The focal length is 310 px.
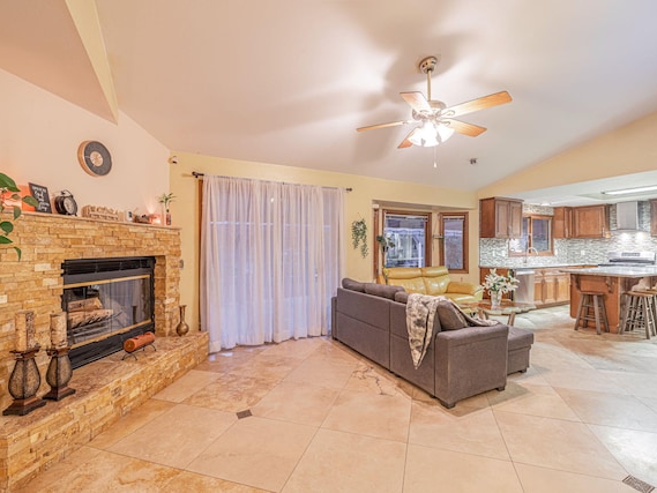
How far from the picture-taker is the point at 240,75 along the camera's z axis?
2.84m

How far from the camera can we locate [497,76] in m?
3.03

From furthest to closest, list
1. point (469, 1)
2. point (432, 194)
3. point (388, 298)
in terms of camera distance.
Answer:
1. point (432, 194)
2. point (388, 298)
3. point (469, 1)

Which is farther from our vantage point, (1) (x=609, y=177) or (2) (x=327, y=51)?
(1) (x=609, y=177)

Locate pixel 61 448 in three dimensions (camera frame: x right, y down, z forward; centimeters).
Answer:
(-175, 133, 210)

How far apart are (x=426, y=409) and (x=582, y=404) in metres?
1.38

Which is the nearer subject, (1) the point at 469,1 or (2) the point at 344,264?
(1) the point at 469,1

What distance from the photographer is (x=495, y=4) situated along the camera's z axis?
2.24 metres

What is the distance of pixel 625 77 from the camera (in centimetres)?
314

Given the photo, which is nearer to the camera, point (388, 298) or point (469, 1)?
point (469, 1)

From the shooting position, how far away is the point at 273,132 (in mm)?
3796

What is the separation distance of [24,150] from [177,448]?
2407 mm

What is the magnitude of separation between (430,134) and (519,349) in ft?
7.97

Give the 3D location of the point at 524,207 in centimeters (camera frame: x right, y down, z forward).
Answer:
(465, -93, 711)

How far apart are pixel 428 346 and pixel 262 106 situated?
293cm

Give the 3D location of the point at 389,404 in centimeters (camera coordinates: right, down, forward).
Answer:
(55, 141, 273)

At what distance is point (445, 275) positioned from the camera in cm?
595

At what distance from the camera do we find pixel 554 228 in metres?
7.48

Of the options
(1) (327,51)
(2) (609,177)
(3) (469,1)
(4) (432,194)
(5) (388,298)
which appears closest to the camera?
(3) (469,1)

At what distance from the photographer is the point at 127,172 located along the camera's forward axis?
3314 millimetres

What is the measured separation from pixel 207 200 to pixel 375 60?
2.66 m

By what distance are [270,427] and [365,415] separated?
77cm

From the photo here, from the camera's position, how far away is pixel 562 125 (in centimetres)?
404
